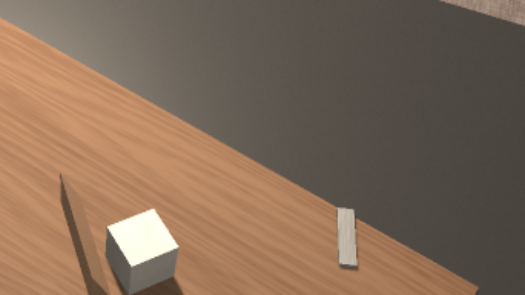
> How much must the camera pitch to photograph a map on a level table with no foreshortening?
roughly 42 degrees
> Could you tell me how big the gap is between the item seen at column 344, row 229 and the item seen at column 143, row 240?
roughly 17 cm
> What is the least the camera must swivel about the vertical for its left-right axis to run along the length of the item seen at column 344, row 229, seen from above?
roughly 89 degrees
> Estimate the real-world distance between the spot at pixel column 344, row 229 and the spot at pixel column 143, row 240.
roughly 23 cm
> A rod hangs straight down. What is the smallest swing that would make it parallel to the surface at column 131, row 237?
roughly 90 degrees
